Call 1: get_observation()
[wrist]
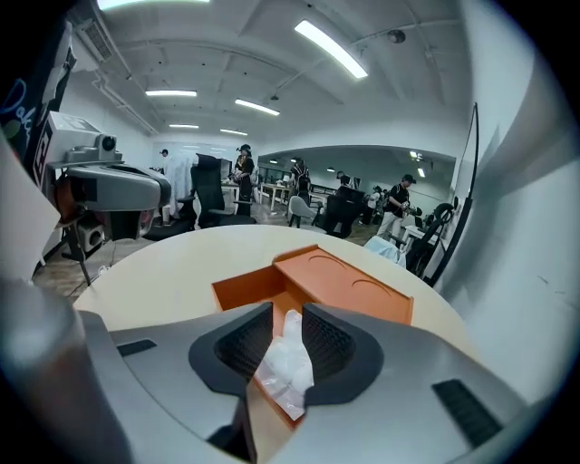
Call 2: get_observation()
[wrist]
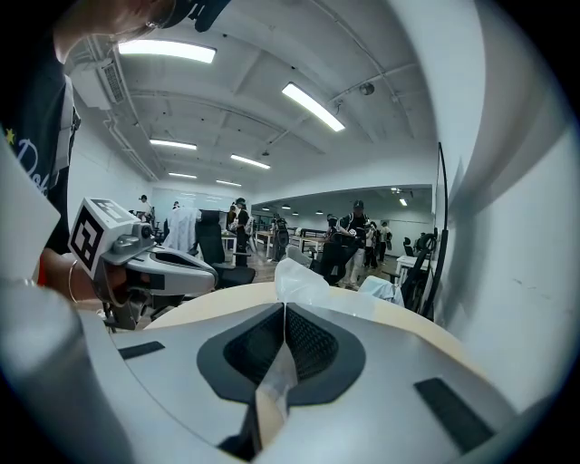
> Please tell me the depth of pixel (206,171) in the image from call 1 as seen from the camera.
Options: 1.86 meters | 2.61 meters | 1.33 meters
1.33 meters
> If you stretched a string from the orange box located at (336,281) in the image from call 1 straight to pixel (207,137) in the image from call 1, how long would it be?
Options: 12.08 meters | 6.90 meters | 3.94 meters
6.90 meters
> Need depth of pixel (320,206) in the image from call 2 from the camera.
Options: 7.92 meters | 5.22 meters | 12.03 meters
5.22 meters
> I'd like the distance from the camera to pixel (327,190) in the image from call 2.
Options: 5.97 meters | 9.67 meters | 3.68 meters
3.68 meters
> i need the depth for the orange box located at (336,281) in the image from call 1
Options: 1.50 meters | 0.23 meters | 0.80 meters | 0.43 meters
0.23 meters
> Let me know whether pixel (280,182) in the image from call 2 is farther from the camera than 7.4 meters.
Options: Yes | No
No
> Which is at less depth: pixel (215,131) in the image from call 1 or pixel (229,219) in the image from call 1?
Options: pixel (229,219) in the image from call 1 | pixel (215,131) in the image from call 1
pixel (229,219) in the image from call 1
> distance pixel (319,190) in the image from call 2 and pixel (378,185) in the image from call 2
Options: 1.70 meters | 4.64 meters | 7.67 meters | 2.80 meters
1.70 meters
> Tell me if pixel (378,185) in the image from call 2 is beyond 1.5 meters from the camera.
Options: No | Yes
Yes
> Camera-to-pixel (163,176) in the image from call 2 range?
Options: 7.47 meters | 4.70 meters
4.70 meters
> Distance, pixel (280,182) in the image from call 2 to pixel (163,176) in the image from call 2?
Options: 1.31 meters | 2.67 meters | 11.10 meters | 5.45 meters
5.45 meters
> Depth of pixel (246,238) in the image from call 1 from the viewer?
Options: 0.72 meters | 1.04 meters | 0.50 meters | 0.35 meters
0.50 meters
